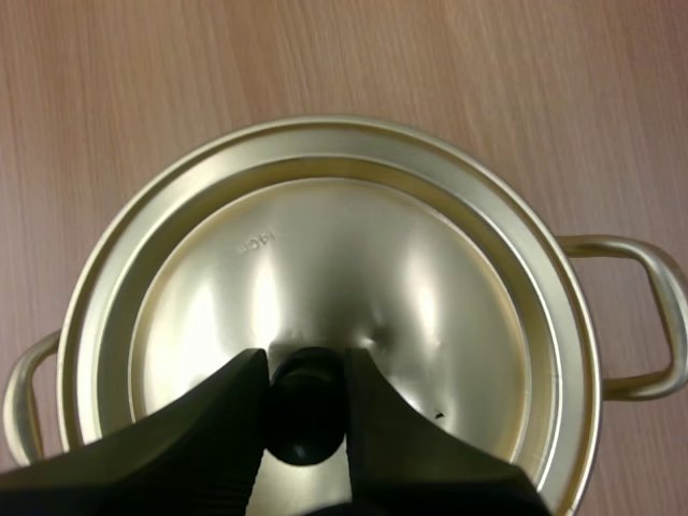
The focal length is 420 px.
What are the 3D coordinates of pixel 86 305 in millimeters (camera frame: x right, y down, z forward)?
(-91, 17, 142)

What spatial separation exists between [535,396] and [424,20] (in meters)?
0.200

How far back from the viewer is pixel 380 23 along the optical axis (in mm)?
229

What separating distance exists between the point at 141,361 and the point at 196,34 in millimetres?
187

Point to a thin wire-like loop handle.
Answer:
[643,318]

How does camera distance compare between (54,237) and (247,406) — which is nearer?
(247,406)

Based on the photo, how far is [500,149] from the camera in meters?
0.225

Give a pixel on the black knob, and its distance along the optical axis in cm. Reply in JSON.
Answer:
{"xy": [306, 426], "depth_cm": 11.3}

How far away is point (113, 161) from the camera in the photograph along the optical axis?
236 millimetres

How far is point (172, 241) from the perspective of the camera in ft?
0.481

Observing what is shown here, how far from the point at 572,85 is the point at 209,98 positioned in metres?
0.199

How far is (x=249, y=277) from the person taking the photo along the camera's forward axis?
0.477 feet

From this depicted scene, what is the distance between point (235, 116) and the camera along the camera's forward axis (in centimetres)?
23.2

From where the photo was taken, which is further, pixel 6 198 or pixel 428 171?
pixel 6 198

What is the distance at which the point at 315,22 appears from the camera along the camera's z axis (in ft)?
0.759

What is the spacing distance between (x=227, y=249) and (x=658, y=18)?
252 mm

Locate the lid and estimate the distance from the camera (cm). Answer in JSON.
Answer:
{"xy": [344, 268], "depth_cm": 14.4}

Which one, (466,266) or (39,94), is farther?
(39,94)

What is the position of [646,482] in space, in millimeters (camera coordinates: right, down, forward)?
(146, 111, 204)

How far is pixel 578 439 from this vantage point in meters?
0.127
